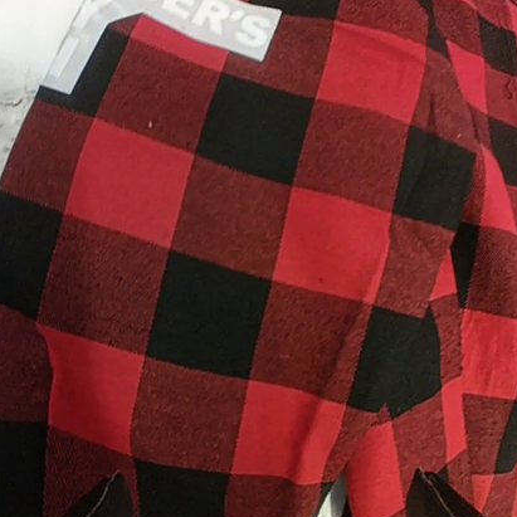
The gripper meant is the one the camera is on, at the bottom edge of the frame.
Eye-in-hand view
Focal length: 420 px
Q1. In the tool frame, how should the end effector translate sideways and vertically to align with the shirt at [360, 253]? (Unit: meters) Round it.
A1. Move 0.03 m right and 0.03 m up.

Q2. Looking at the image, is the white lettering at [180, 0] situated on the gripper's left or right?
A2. Pretty sure it's left.

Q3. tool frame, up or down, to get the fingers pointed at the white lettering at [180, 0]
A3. Go up.

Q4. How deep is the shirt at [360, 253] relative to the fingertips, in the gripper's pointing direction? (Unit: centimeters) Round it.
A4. Still 8 cm.

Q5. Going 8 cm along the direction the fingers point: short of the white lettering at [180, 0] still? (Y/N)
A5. Y

